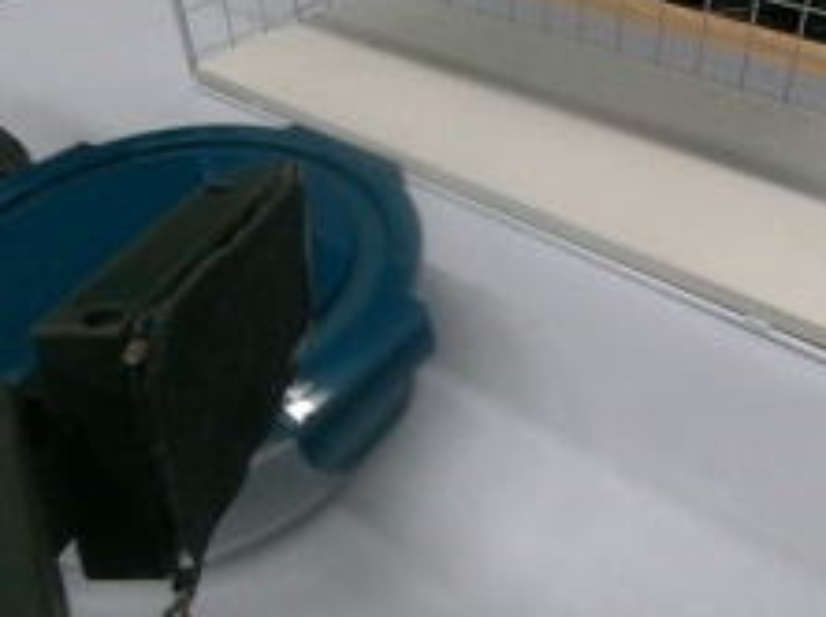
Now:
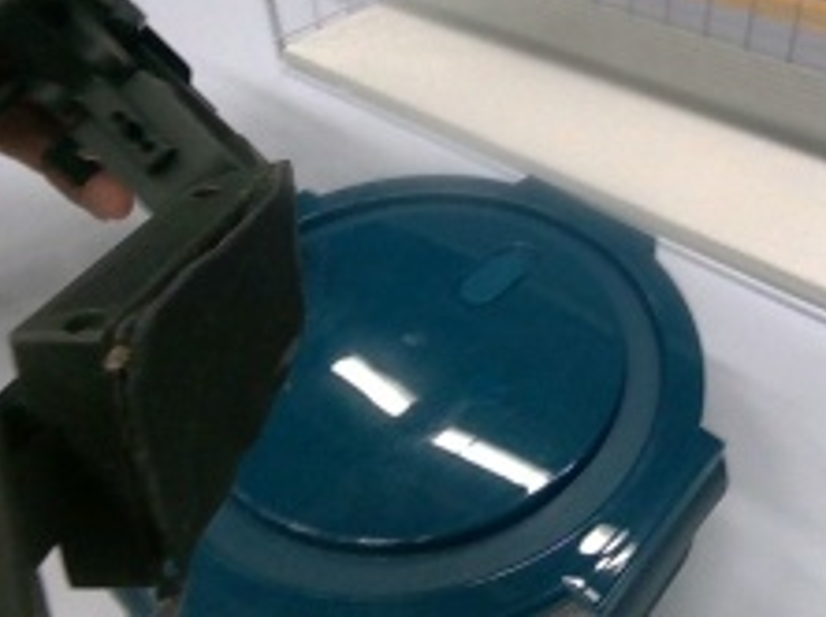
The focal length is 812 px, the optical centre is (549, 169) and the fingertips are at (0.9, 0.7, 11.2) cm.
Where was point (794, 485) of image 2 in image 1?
[677, 468]
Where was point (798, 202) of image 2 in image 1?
[699, 206]
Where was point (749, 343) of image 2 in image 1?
[643, 338]
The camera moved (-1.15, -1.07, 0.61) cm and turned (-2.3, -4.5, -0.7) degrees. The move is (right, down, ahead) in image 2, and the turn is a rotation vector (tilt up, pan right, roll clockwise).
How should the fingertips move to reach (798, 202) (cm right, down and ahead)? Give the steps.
Same point in image 1: (699, 206)
Lens distortion: small
With the camera's turn undone = (699, 206) rotated by (2.3, 4.5, 0.7) degrees = (766, 176)
Parallax in x = 766 - 798 = -32 px
Pixels from centre = 766 - 549 = 217 px
Depth = (focal length × move right - pixels from centre × move ahead) / parallax = (812 × (-1.15) - 217 × 0.61) / (-32) = (-933.8 - 132.37) / (-32) = -1066.17 / (-32) = 33.3 cm
Right of the camera = (x - centre x) × depth / focal length = (798 - 549) × 33.3 / 812 = 10.2 cm
Down from the camera = (y - centre y) × depth / focal length = (202 - 169) × 33.3 / 812 = 1.4 cm
From the fingertips = (right, down, depth) - fingertips = (10.2, 1.4, 33.3) - (0.9, 0.7, 11.2) = (9.3, 0.7, 22.1) cm
Between the fingers? no
